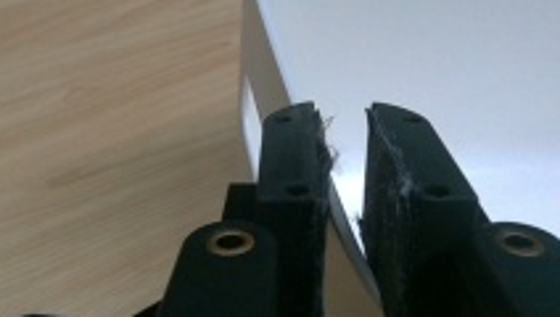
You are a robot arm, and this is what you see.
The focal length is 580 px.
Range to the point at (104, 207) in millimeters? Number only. 277
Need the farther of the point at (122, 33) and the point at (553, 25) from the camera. point at (122, 33)
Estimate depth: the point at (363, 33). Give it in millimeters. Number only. 246
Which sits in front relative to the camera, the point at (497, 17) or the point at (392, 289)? point at (392, 289)
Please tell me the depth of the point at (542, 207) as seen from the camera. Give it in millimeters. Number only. 296
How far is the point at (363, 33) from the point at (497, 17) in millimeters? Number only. 64
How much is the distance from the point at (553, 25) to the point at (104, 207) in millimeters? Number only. 229
